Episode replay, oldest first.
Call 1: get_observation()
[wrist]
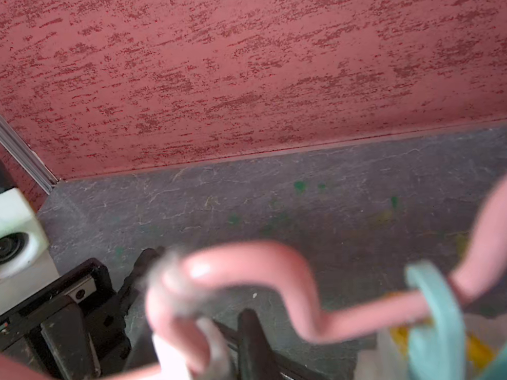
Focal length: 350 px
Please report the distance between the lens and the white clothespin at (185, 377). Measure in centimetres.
The white clothespin at (185, 377) sits about 7.4cm away.

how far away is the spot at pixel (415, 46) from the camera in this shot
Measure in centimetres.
Roughly 55.2cm.

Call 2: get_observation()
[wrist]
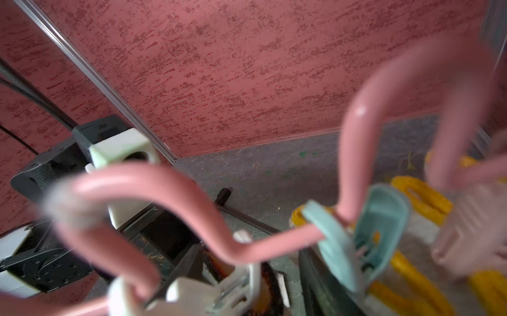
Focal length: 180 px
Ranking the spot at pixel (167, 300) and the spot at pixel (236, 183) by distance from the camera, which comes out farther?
The spot at pixel (236, 183) sits farther back.

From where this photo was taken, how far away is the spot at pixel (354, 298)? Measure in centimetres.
The spot at pixel (354, 298) sits about 6.1cm away.

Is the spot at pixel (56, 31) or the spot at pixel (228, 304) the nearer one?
The spot at pixel (228, 304) is closer to the camera.

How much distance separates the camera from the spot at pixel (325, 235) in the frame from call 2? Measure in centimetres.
6.0cm from the camera.

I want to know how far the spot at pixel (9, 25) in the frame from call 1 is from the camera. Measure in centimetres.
The camera is 61.1cm from the spot at pixel (9, 25) in the frame from call 1.

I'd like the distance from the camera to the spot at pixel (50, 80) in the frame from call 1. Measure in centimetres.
Roughly 70.1cm from the viewpoint.

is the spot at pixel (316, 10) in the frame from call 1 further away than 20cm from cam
yes

